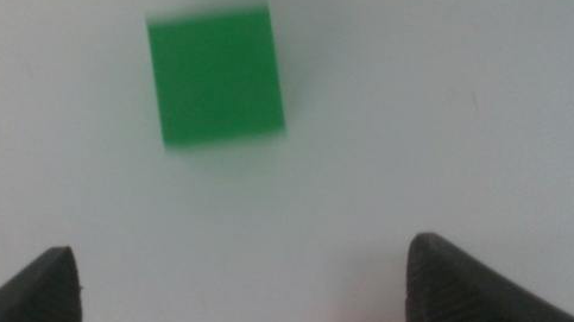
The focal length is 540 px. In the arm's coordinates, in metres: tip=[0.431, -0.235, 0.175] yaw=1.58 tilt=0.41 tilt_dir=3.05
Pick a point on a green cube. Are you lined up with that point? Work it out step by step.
Green cube: pixel (214, 75)
Where the gripper would land: (231, 220)
Offset right in the picture ≈ -0.006 m
Offset up in the picture ≈ 0.061 m
Picture right, in the arm's axes = (cos(yaw), sin(yaw)) = (cos(1.58), sin(1.58)) = (-0.009, 1.000)
Picture up, in the arm's axes = (-sin(yaw), cos(yaw)) = (-1.000, -0.009)
Move = offset right × picture right + offset up × picture up = -0.006 × (-0.009, 1.000) + 0.061 × (-1.000, -0.009) = (-0.061, -0.007) m
Target = tip + move = (0.431, -0.235) + (-0.061, -0.007) = (0.370, -0.242) m
Distance to move = √((-0.061)² + (-0.007)²) = 0.061 m
Lined up (within 0.02 m)? 0.061 ≥ 0.02, so no
